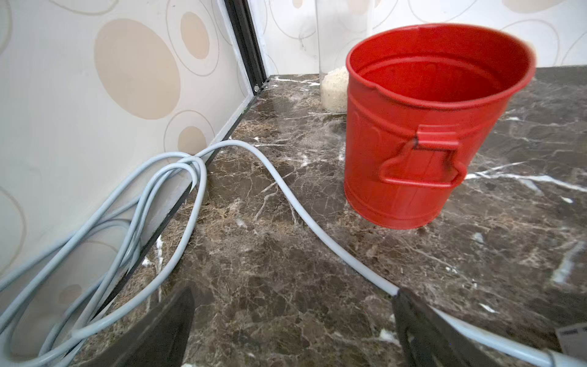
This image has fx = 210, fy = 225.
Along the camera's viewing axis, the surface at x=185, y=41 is 31 cm out.
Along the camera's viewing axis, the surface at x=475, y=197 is 18 cm out.
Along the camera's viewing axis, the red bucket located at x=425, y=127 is 10 cm out.
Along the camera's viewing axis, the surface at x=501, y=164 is 20 cm out.
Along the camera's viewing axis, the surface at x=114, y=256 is 24 cm out.
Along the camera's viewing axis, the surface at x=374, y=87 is 11 cm out.
